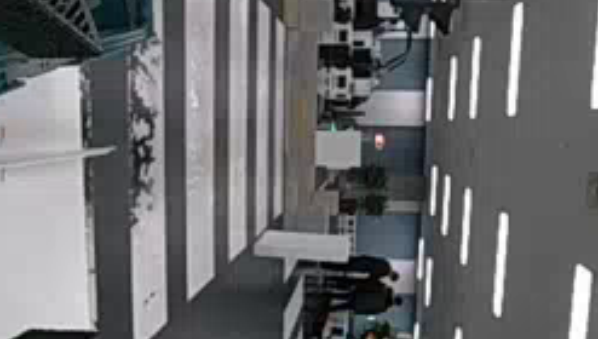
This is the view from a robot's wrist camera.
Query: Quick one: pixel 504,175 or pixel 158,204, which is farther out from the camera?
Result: pixel 504,175
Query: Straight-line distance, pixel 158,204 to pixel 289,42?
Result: approx. 4.26 meters
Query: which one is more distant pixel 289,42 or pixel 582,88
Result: pixel 289,42
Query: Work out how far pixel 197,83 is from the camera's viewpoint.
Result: approx. 3.27 meters
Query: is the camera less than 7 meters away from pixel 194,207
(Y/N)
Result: Y
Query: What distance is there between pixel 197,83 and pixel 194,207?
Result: approx. 0.77 meters
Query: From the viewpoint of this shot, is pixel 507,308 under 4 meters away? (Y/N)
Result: N
